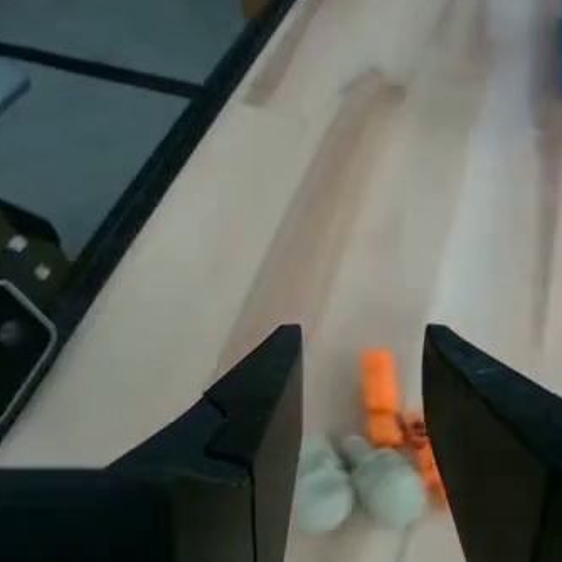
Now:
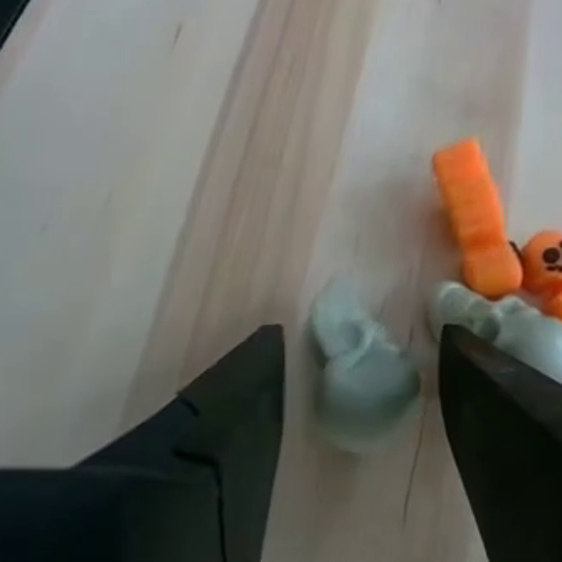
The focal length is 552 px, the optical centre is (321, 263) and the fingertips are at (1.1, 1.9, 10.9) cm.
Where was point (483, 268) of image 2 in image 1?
[377, 428]
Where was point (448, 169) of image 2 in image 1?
[369, 365]
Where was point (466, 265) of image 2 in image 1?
[368, 424]
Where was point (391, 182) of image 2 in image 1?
[336, 365]
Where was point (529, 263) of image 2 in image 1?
[405, 428]
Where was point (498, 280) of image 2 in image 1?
[385, 436]
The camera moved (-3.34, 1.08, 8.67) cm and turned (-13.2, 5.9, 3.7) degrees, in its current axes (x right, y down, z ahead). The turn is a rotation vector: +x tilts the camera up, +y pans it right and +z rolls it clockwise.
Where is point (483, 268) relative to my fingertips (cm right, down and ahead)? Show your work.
Same point in image 1: (377, 428)
Lens distortion: small
Without the rotation = (377, 428) rotated by (13.2, -5.9, -3.7) degrees = (325, 294)
Shift in x = 325 − 483 = -158 px
Pixels from centre = 325 − 321 = 4 px
Depth = (focal length × move right − pixels from centre × move ahead) ÷ shift = (552 × (-3.34) − 4 × 8.67) ÷ (-158) = (-1843.68 − 34.68) ÷ (-158) = -1878.36 ÷ (-158) = 11.9 cm
Right of the camera = (x − centre x) × depth ÷ focal length = (483 − 321) × 11.9 ÷ 552 = 3.5 cm
Down from the camera = (y − centre y) × depth ÷ focal length = (268 − 263) × 11.9 ÷ 552 = 0.1 cm
From the fingertips = (right, down, depth) − fingertips = (3.5, 0.1, 11.9) − (1.1, 1.9, 10.9) = (2.4, -1.8, 1.0) cm
Would closing now pinch that exact spot? maybe
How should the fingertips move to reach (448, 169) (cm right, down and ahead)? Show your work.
Same point in image 1: (369, 365)
Lens distortion: small
Without the rotation = (369, 365) rotated by (13.2, -5.9, -3.7) degrees = (314, 235)
Shift in x = 314 − 448 = -134 px
Pixels from centre = 314 − 321 = -7 px
Depth = (focal length × move right − pixels from centre × move ahead) ÷ shift = (552 × (-3.34) − (-7) × 8.67) ÷ (-134) = (-1843.68 − (-60.69)) ÷ (-134) = -1782.99 ÷ (-134) = 13.3 cm
Right of the camera = (x − centre x) × depth ÷ focal length = (448 − 321) × 13.3 ÷ 552 = 3.1 cm
Down from the camera = (y − centre y) × depth ÷ focal length = (169 − 263) × 13.3 ÷ 552 = -2.3 cm
From the fingertips = (right, down, depth) − fingertips = (3.1, -2.3, 13.3) − (1.1, 1.9, 10.9) = (2.0, -4.2, 2.4) cm
Would closing now pinch that exact spot? no
